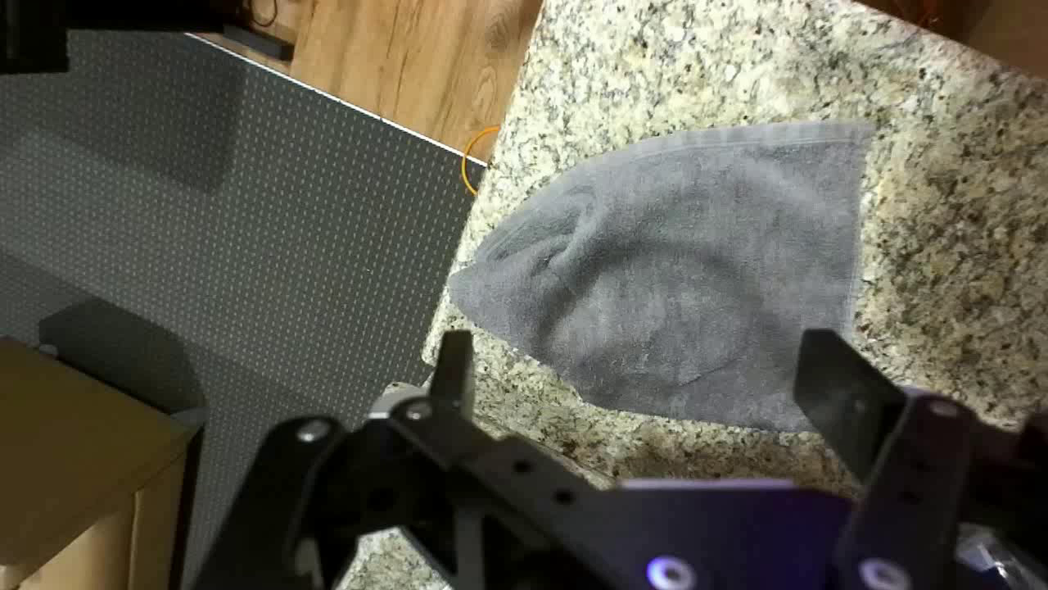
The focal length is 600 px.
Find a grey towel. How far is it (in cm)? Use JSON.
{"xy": [703, 261], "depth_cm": 56.7}
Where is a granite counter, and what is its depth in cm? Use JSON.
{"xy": [941, 246], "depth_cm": 53.9}
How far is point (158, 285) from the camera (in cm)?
184.3
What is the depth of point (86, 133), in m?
1.69
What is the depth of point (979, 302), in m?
0.55
